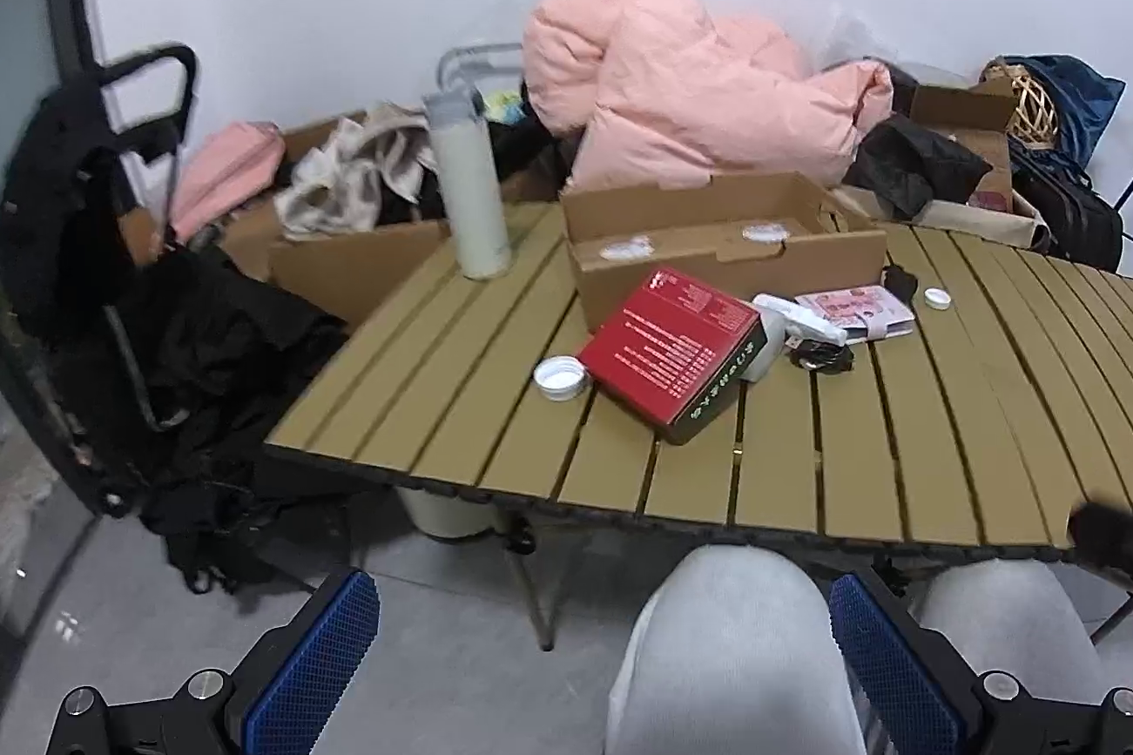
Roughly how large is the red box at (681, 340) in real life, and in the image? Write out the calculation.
Physical size: about 10.8 cm
Endpoints: (627, 409), (720, 292)
Size in pixels = sqrt((720 - 627)^2 + (409 - 292)^2) = 149 px
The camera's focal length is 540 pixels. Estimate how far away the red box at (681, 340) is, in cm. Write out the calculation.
Distance from the camera = focal length * physical size / size in pixels = 540 * 10.8 / 149 = 39.1 cm
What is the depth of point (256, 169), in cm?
102.1
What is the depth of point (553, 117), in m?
0.78
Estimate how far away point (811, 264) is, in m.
0.46
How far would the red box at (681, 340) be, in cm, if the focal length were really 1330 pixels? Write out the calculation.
Distance from the camera = focal length * physical size / size in pixels = 1330 * 10.8 / 149 = 96.4 cm
